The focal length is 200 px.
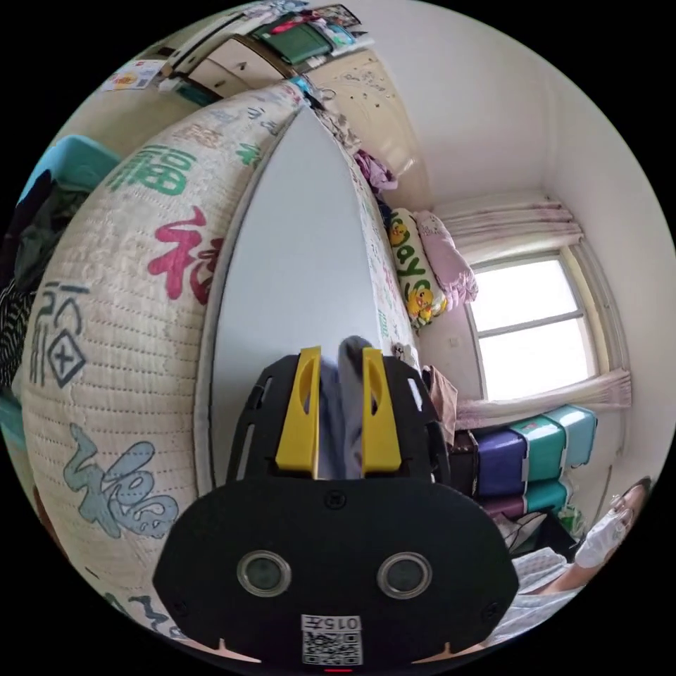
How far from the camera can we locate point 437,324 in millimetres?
1826

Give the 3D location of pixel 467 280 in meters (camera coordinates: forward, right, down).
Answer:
(1.220, 0.927, -0.471)

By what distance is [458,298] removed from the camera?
144.4 cm

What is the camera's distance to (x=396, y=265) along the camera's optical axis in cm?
146.0

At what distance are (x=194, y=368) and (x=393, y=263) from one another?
1487 millimetres

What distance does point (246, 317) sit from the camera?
0.588 feet

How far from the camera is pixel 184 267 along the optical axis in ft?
0.451

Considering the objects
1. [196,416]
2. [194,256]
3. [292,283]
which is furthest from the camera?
[292,283]

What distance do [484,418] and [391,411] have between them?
5.843 ft

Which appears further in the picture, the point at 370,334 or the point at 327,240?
the point at 370,334

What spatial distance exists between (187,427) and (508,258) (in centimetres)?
266.6

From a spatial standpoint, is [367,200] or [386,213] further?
[386,213]

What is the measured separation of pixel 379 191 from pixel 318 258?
179.9 centimetres

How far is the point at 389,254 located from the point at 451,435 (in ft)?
4.079

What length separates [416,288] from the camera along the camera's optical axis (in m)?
1.341

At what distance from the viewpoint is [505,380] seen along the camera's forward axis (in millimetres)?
1544

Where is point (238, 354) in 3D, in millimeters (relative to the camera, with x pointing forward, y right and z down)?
(164, -92, 8)

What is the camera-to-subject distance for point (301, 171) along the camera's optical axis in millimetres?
345

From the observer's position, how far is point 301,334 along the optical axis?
0.255 metres

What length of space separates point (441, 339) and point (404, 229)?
3.522 feet

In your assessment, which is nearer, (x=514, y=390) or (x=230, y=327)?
(x=230, y=327)

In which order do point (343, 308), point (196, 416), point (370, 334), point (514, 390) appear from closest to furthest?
point (196, 416) → point (343, 308) → point (370, 334) → point (514, 390)

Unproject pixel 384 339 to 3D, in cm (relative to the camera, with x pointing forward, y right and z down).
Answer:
(67.4, 15.1, -2.2)
